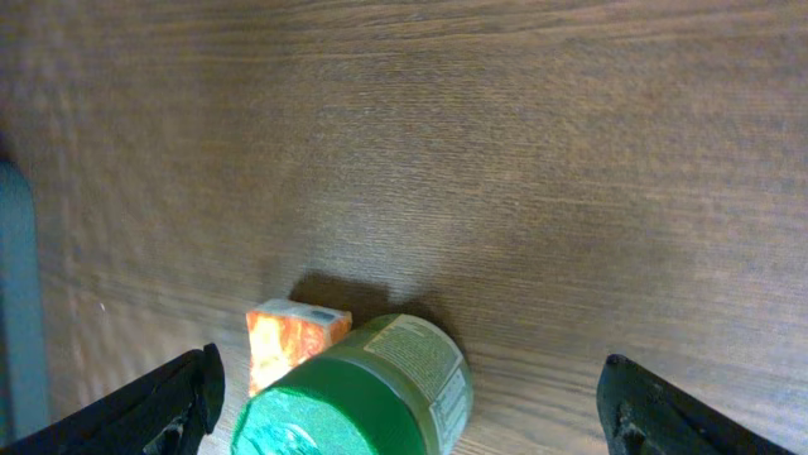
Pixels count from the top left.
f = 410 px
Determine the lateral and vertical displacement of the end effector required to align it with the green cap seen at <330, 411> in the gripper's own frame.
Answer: In the tool frame, pointing the fingers straight at the green cap seen at <330, 411> calls for a shift of 21 mm left and 30 mm down.
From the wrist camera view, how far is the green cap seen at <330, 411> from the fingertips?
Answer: The green cap seen at <330, 411> is 40 mm away.
